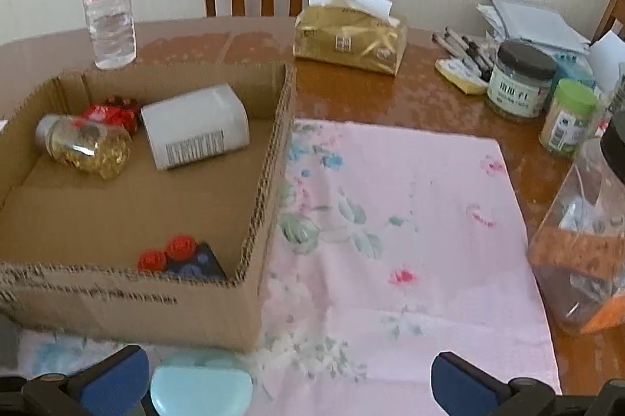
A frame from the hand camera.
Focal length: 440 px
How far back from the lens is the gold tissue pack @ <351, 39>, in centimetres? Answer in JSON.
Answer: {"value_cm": 47.2}
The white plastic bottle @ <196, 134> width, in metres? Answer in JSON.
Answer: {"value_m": 0.082}
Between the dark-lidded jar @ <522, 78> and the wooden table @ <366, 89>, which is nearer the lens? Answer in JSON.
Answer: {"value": "dark-lidded jar"}
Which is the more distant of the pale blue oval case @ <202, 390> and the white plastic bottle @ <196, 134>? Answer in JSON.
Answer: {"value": "white plastic bottle"}
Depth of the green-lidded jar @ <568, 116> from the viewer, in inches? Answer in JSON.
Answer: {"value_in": 14.6}
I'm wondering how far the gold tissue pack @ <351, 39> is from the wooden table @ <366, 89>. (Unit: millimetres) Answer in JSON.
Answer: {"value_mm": 67}
